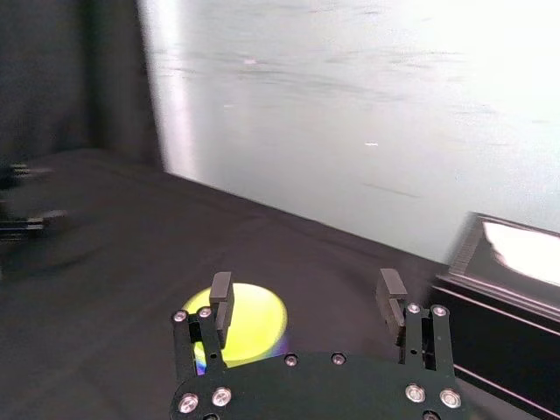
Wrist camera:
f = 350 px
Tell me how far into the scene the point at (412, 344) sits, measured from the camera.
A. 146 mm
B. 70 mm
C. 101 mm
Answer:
A
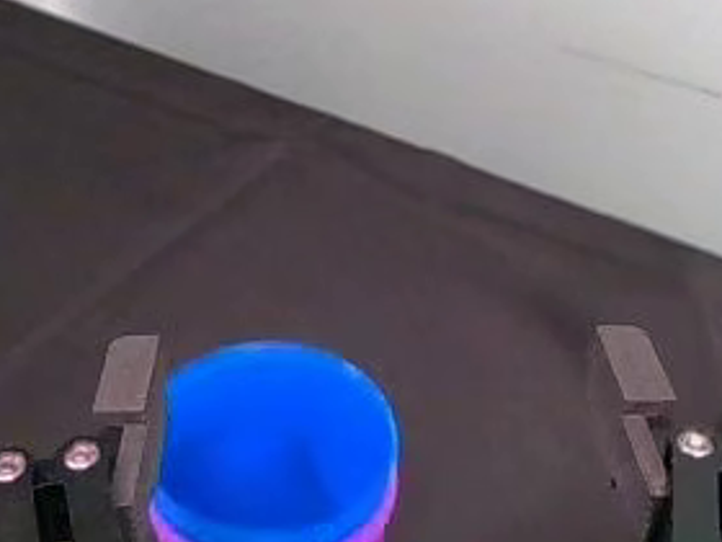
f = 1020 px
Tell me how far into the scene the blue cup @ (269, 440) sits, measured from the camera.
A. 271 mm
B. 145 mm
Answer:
A
